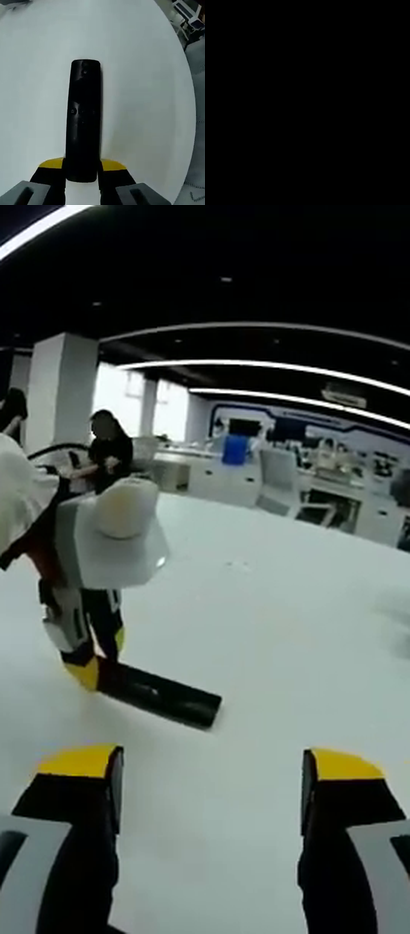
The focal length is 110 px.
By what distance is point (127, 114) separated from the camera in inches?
5.67

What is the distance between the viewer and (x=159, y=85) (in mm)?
159

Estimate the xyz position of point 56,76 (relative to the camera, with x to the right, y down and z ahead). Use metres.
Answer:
(-0.065, -0.038, 0.141)

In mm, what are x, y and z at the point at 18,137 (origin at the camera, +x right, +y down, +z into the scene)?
(-120, 52, 118)

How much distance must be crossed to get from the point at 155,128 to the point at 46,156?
16.1cm

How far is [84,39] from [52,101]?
0.376 ft

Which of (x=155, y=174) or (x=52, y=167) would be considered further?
(x=155, y=174)

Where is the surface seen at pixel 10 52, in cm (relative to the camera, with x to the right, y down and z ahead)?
(-17.4, -10.3, 13.9)

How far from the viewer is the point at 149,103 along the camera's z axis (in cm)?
15.1

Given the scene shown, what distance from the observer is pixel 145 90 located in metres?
0.15

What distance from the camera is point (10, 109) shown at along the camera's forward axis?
12.2 centimetres

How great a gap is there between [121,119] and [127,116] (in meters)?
0.01

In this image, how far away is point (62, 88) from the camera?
0.14 meters

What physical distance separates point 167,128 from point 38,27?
304 mm

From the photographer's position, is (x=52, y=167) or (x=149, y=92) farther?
(x=149, y=92)

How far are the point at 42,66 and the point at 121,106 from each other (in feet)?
0.43

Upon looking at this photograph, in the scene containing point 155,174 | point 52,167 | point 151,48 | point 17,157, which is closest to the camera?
point 52,167

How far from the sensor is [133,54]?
0.537 feet

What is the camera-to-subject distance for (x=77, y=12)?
0.17m

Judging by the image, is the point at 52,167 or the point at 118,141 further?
the point at 118,141

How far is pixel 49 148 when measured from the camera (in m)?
0.12

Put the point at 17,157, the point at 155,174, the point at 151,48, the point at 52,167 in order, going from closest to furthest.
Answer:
the point at 52,167 < the point at 17,157 < the point at 155,174 < the point at 151,48

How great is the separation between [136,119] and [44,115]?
0.411ft
